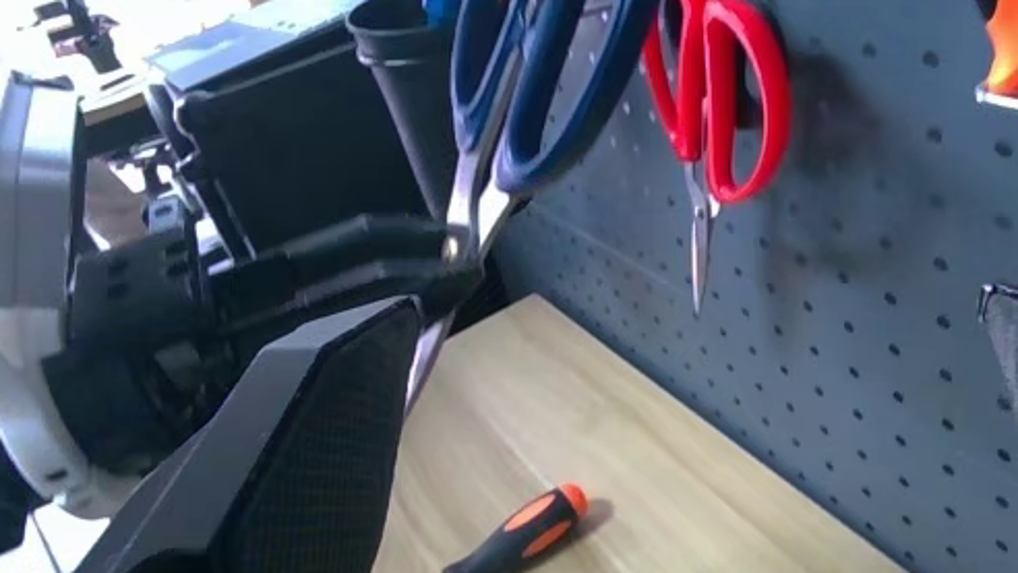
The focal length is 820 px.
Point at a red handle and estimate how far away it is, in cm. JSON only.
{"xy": [735, 23], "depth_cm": 25.4}
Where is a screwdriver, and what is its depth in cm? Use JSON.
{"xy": [551, 514], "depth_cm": 44.4}
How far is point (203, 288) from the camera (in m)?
0.21
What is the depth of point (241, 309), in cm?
21.8
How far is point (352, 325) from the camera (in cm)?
8.9
